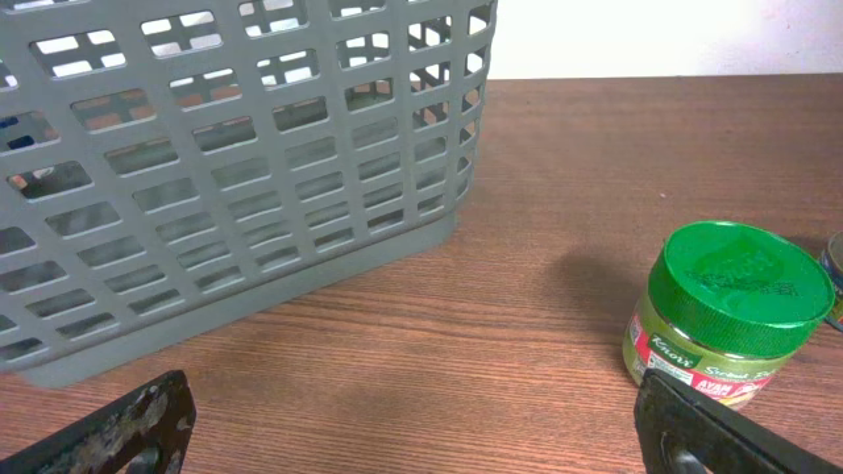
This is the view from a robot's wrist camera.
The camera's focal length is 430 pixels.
the green-lidded jar @ 731,310 horizontal offset from tool tip	5.2 inches to the right
the green-lidded jar @ 731,310 offset from fingertips along pointing direction	3.1 inches
